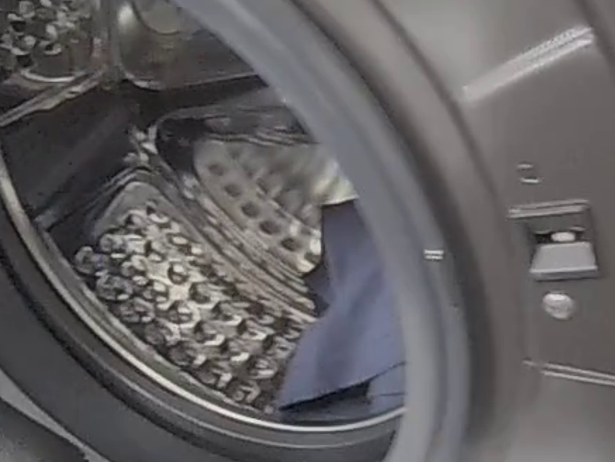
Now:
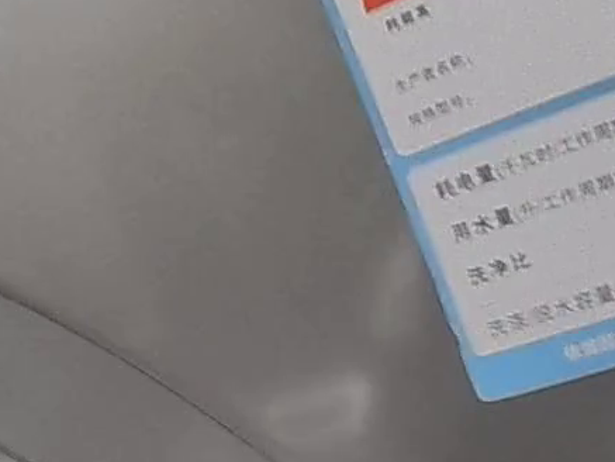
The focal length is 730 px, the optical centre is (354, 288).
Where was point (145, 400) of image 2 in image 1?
out of view
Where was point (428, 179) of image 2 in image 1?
out of view
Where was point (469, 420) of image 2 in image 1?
out of view
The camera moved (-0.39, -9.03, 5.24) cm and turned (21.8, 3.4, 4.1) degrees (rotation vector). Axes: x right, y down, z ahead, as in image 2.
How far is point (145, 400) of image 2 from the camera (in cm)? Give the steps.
Same point in image 1: out of view, so can't triangulate
Depth by eye ~ 13.8 cm
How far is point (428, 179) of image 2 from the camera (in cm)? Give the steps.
Same point in image 1: out of view, so can't triangulate
Depth by eye ~ 10.3 cm
